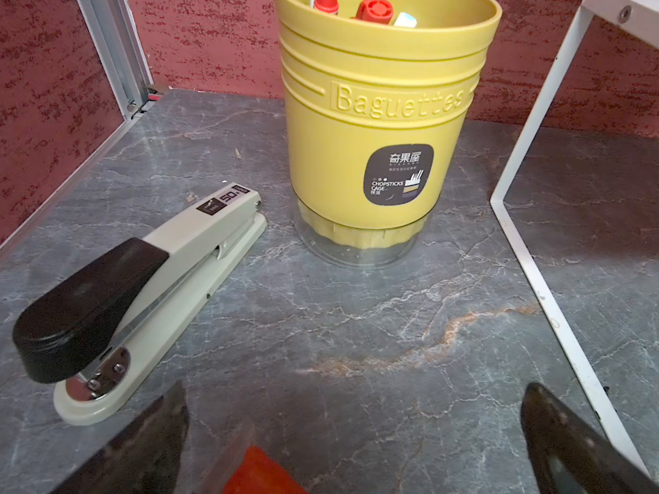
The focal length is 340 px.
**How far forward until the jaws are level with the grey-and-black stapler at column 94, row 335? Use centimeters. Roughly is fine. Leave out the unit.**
5

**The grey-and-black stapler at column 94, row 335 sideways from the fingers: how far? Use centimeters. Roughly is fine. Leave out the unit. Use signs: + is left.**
12

